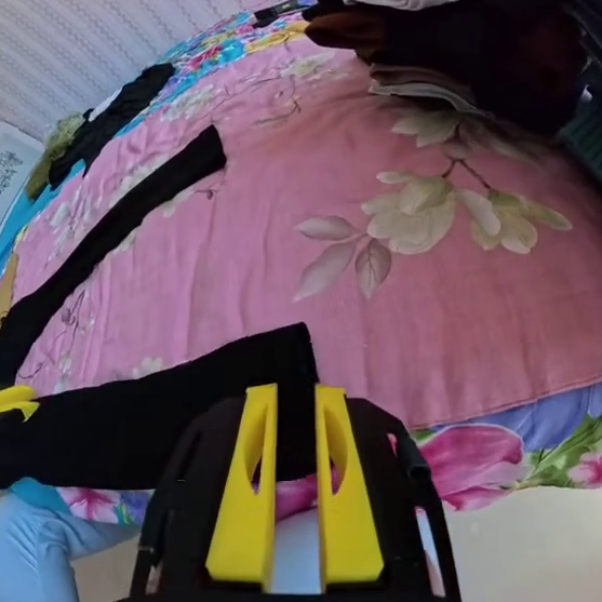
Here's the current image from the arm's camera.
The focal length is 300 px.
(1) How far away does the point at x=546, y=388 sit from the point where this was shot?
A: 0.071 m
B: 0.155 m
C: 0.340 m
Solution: B: 0.155 m
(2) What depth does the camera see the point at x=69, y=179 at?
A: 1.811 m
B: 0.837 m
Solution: B: 0.837 m
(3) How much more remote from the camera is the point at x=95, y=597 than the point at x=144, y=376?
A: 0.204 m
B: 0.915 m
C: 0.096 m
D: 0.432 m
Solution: D: 0.432 m
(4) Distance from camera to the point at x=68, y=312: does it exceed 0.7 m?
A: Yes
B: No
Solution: B: No
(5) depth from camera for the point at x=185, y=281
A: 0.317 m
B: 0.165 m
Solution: A: 0.317 m
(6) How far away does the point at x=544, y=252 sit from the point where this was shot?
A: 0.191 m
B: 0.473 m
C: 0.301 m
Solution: A: 0.191 m
